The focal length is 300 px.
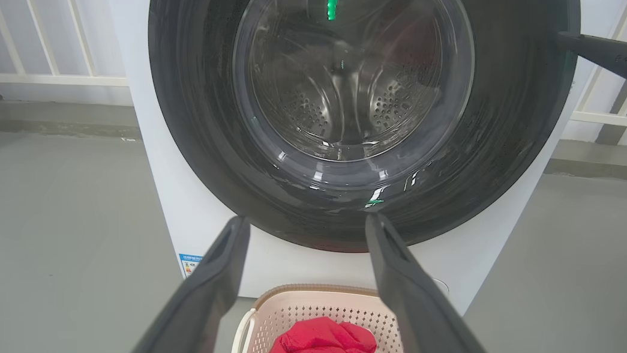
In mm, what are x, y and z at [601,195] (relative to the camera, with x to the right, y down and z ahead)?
(983, 64, 991)

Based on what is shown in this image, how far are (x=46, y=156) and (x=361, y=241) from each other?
4.439 ft

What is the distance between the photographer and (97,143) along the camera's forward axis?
1.239m

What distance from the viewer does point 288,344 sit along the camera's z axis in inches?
16.66

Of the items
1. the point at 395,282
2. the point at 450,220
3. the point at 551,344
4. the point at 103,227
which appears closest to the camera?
the point at 395,282

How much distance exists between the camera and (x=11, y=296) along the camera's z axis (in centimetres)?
60.2

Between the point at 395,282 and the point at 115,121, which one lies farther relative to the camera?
the point at 115,121

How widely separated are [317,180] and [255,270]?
8.78 inches

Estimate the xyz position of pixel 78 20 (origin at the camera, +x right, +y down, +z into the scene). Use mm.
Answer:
(-952, -637, 1137)

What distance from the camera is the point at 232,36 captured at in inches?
13.36

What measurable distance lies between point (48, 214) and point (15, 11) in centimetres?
97.8

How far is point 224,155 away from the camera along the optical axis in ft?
1.288

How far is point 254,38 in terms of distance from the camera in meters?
0.356

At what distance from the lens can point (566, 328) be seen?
22.42 inches

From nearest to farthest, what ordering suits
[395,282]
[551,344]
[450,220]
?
[395,282] → [450,220] → [551,344]

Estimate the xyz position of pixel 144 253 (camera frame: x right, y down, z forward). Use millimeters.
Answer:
(-422, 192, 720)

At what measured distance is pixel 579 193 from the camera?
0.994 metres

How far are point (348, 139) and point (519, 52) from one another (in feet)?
0.738

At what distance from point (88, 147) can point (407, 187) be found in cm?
134.0

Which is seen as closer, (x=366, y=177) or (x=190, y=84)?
(x=190, y=84)

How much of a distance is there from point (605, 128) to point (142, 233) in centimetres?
183.3

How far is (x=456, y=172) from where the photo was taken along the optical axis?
0.378 meters
